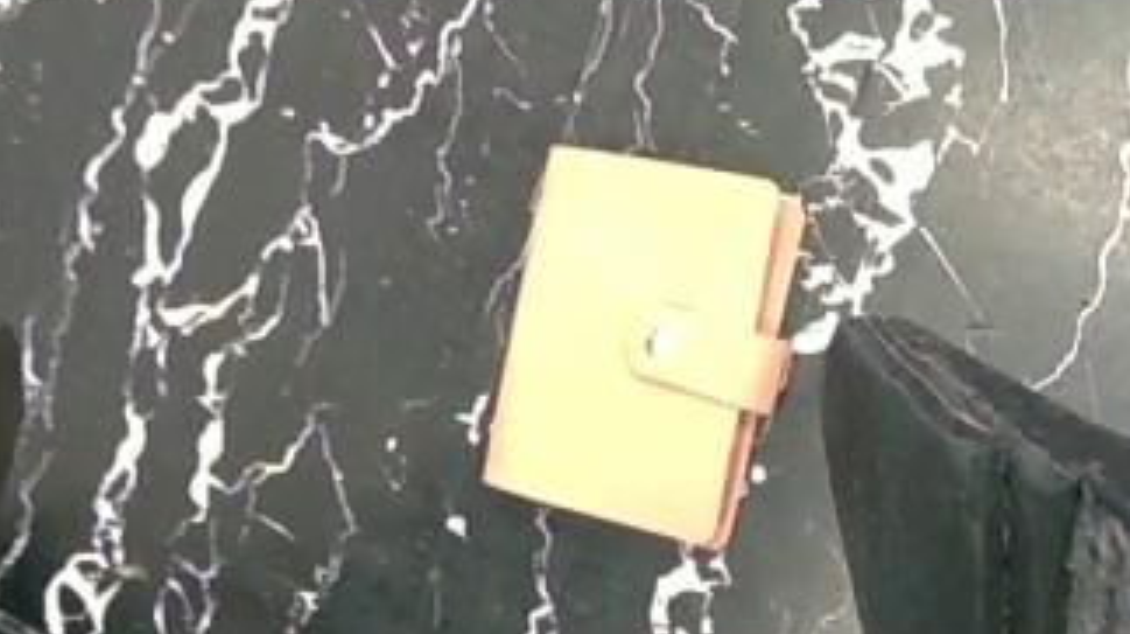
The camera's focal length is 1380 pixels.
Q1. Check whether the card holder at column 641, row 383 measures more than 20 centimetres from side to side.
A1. no

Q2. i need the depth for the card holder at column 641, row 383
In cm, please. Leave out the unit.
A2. 39.5

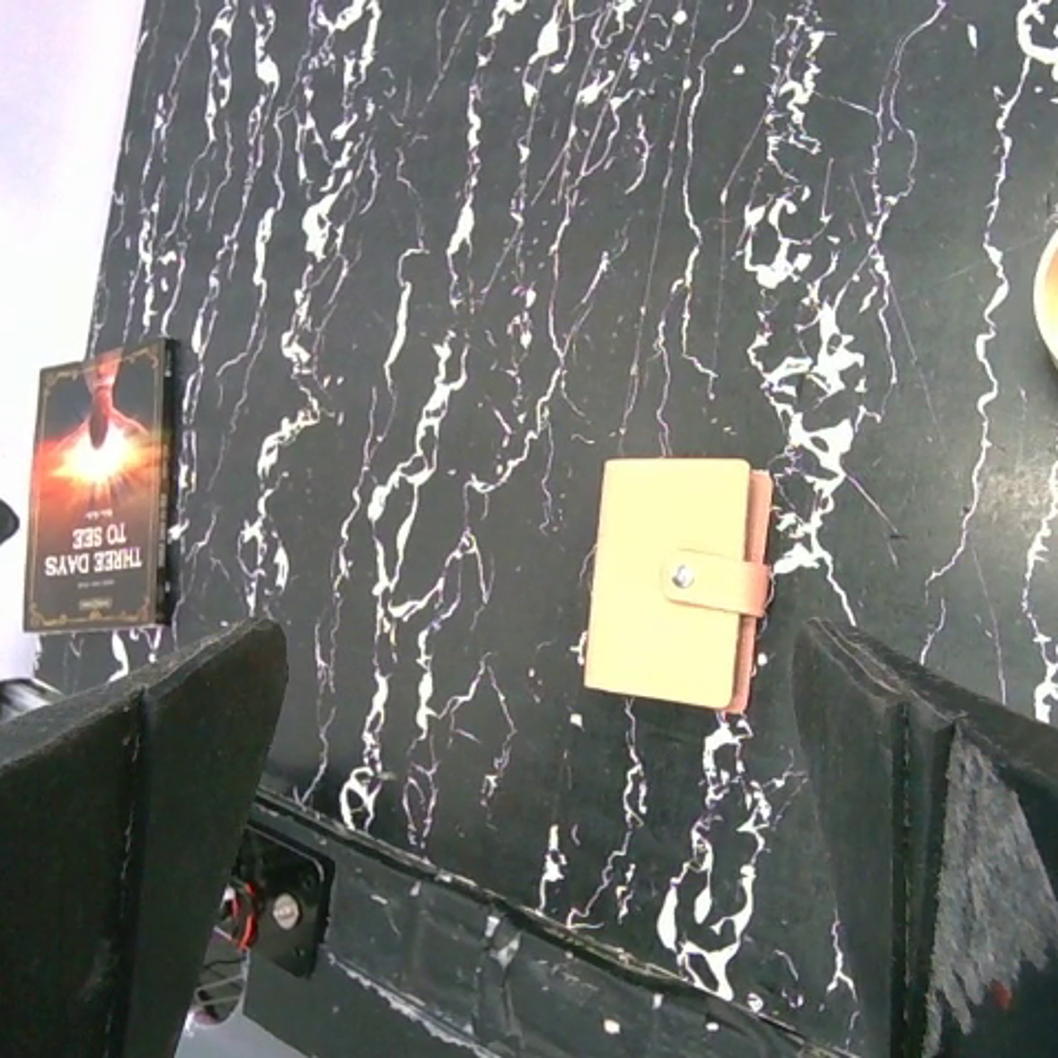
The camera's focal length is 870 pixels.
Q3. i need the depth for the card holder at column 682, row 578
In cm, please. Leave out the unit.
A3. 37.0

